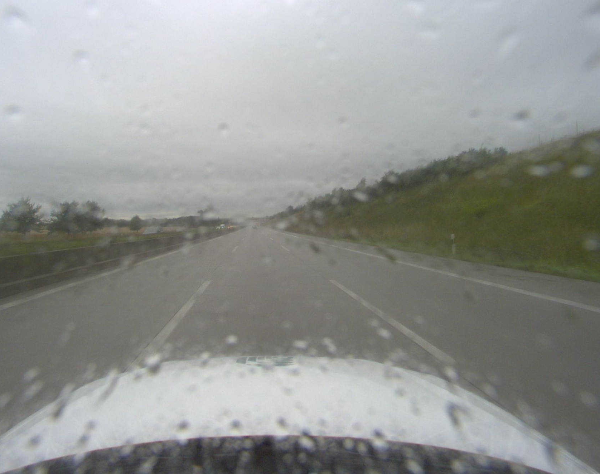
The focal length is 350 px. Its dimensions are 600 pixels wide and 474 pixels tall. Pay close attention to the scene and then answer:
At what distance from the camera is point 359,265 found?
1349 centimetres

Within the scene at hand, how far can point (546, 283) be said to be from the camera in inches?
377

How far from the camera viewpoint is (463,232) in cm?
2409

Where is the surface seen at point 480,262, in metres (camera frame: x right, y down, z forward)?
(6.95, 0.95, 14.59)

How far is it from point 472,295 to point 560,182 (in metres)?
21.3

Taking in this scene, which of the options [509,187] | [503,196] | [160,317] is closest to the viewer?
[160,317]

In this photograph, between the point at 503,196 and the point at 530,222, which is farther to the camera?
the point at 503,196

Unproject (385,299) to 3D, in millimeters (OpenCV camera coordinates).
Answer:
(1635, 1220, 7222)

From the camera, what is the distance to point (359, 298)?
7503 mm

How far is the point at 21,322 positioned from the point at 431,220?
1216 inches

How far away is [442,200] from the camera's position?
1455 inches

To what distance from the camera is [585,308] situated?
6.90 m

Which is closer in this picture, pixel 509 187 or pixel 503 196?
pixel 503 196

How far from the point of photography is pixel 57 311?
599 cm

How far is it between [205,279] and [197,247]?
15787 millimetres

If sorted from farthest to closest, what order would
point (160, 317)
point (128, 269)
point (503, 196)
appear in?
1. point (503, 196)
2. point (128, 269)
3. point (160, 317)

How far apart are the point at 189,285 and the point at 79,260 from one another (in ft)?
15.3

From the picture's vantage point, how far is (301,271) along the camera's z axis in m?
11.7

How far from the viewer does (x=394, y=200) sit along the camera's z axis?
5541 cm

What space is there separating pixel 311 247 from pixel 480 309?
58.7 feet

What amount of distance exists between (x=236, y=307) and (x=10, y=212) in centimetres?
6404

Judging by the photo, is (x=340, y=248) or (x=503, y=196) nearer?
(x=340, y=248)

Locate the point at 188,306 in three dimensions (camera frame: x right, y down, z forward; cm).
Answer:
(-217, 132, 652)
